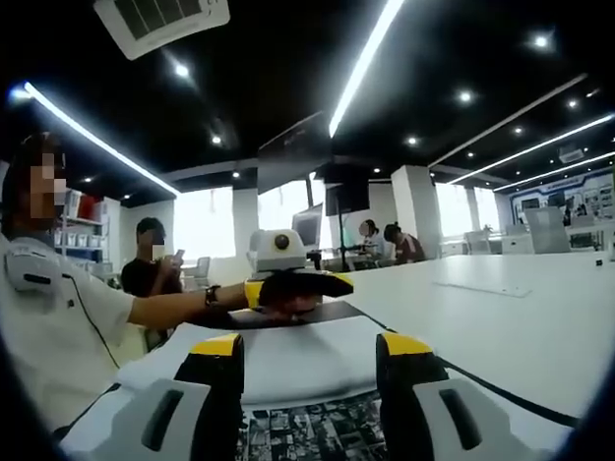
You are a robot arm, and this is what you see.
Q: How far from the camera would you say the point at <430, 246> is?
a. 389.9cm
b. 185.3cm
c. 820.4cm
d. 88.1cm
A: a
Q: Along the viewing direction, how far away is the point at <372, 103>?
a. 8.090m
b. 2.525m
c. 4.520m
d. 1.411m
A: b
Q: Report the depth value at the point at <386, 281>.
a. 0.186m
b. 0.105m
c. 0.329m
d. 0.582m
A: d
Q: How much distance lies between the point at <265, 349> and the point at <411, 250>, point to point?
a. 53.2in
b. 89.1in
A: b
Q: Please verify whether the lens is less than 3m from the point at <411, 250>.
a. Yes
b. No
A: a
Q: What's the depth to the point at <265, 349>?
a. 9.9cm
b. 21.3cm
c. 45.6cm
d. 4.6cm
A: b
